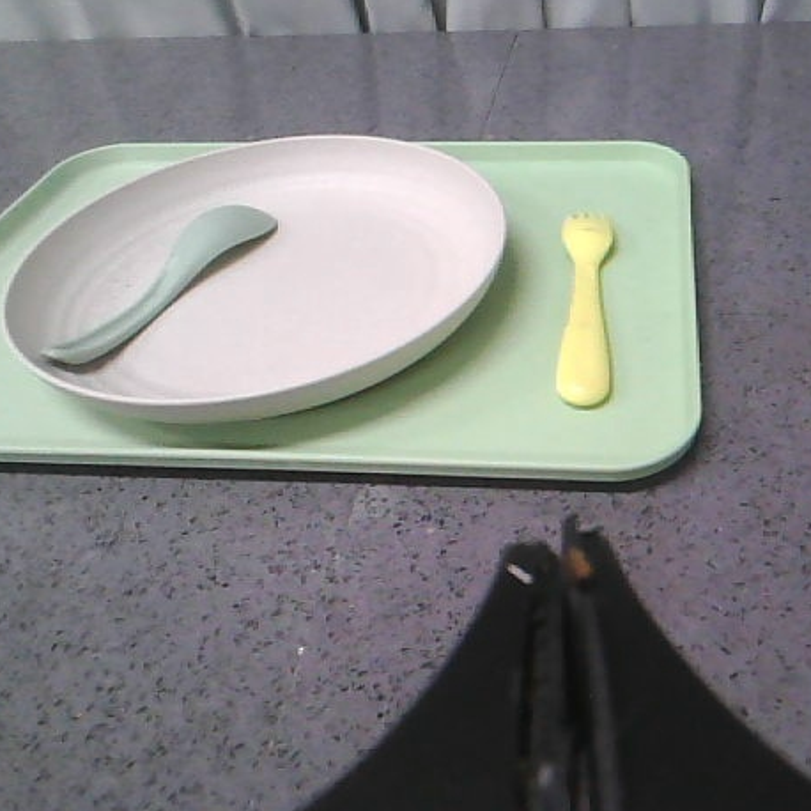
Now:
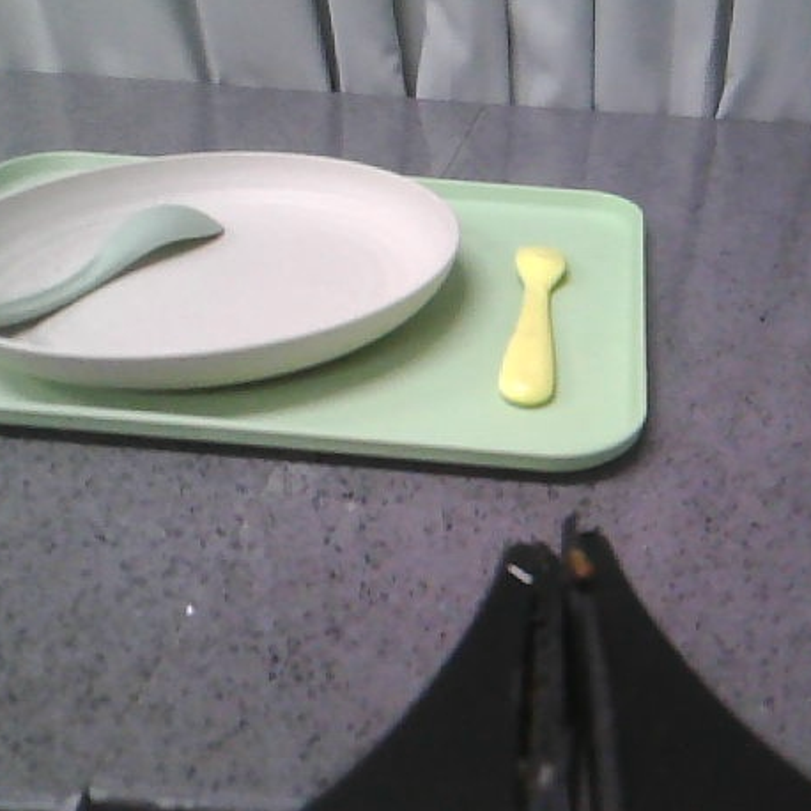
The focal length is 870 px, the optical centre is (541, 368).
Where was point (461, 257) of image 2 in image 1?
[510, 236]
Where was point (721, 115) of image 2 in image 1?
[766, 19]
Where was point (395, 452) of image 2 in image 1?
[466, 474]
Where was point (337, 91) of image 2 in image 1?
[367, 32]
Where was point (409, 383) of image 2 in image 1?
[472, 389]
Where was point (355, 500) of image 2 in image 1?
[433, 523]
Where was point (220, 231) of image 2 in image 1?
[276, 225]
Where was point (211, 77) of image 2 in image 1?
[241, 28]
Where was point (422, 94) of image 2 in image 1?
[453, 26]
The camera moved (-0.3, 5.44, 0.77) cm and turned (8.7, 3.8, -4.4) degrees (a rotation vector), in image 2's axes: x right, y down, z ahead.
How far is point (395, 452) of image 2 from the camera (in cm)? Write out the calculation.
Match in image 1: (466, 474)
Lens distortion: small
Corrected for the turn = (466, 474) rotated by (-8.7, -3.8, 4.4) degrees = (391, 604)
Parallax in y = 604 - 452 = 152 px
Pixels from centre = 604 - 368 = 236 px
Depth = (focal length · move down - pixels from centre · move ahead) / parallax = (870 · 5.44 - 236 · 0.77) / 152 = (4732.8 - 181.72) / 152 = 4551.08 / 152 = 29.9 cm
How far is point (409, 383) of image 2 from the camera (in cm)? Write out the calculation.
Match in image 1: (472, 389)
Lens distortion: small
Corrected for the turn = (472, 389) rotated by (-8.7, -3.8, 4.4) degrees = (405, 516)
Parallax in y = 516 - 383 = 133 px
Pixels from centre = 516 - 368 = 148 px
Depth = (focal length · move down - pixels from centre · move ahead) / parallax = (870 · 5.44 - 148 · 0.77) / 133 = (4732.8 - 113.96) / 133 = 4618.84 / 133 = 34.7 cm
